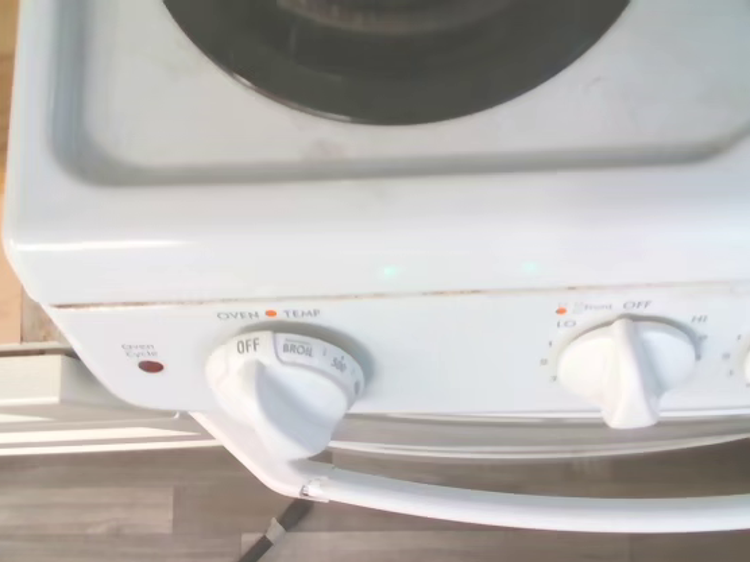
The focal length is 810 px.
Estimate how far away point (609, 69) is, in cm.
26.9
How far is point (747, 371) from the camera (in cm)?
30.8
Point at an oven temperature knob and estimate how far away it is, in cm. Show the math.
Position in the image: (282, 390)
Endpoints: (217, 346), (340, 421)
Span in the image = sqrt((340 - 217)^2 + (421 - 346)^2) = 144 px
Actual span: about 5.5 cm
Depth = focal length * actual span / span in the image = 810 * 5.5 / 144 = 30.9 cm
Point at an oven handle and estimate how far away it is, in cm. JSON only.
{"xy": [560, 504], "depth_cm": 38.8}
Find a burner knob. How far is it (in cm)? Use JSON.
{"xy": [626, 371], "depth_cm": 28.6}
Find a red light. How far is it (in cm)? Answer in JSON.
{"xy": [150, 364], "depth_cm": 31.8}
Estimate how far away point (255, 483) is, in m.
1.191
